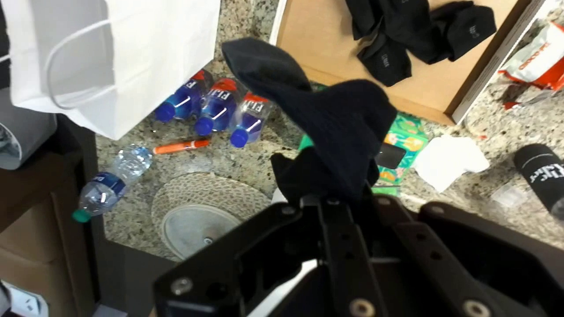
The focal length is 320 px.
What's the black cloth at (384, 58)'s width? Reply in plain English.
For the black cloth at (384, 58), the width is 0.094m.
Depth check: which is nearer the camera, the bag at (89, 86) or the black cloth at (384, 58)? Reply in plain English.
Between the black cloth at (384, 58) and the bag at (89, 86), the nearer to the camera turns out to be the bag.
